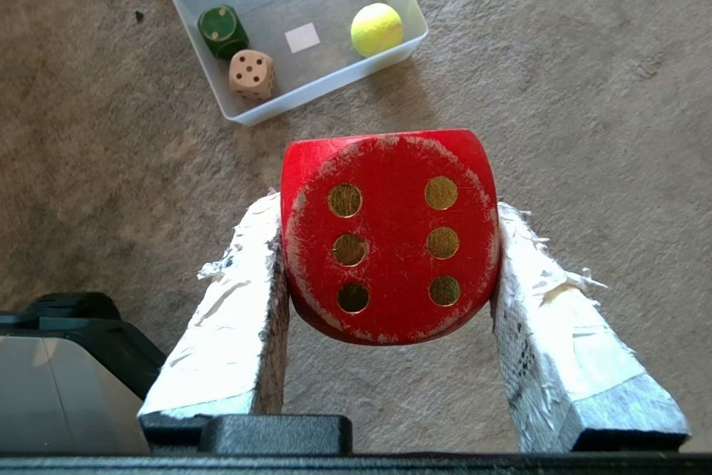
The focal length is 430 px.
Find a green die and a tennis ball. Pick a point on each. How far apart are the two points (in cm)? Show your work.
Green die: pixel (221, 29), depth ≈ 53.6 cm
Tennis ball: pixel (376, 26), depth ≈ 53.5 cm
Difference in the image plane ≈ 19.4 cm
Depth difference = 53.6 − 53.5 = 0.1 cm
Straight-line distance = √(difference in the image plane² + depth difference²) = √(19.4² + 0.1²) = 19.4 cm
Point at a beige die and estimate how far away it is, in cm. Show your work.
Pixel: (251, 68)
Edges: (251, 49), (251, 98)
Size in the image = 98 − 49 = 49 px
Actual size ≈ 5.9 cm
Distance from the camera = focal length × actual size / size in the image = 430 × 5.9 / 49 = 51.8 cm
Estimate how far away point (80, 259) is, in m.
0.586
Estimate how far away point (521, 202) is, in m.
0.589
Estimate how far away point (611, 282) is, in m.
0.594
